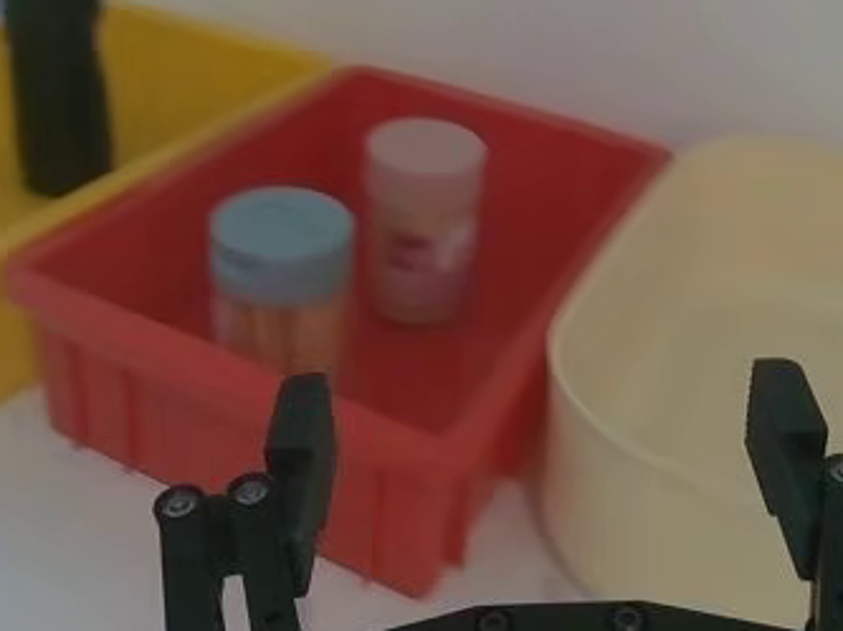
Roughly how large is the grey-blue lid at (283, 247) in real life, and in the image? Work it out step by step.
Real size: about 4.6 cm
Endpoints: (211, 247), (353, 247)
Size in the image = 353 - 211 = 142 px
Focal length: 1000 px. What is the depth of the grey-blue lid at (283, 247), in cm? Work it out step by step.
Distance from the camera = focal length * real size / size in the image = 1000 * 4.6 / 142 = 32.4 cm
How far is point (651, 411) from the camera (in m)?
0.402
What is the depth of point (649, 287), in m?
0.441
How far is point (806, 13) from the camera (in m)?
0.483
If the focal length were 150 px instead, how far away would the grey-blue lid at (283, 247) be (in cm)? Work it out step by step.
Distance from the camera = focal length * real size / size in the image = 150 * 4.6 / 142 = 4.9 cm
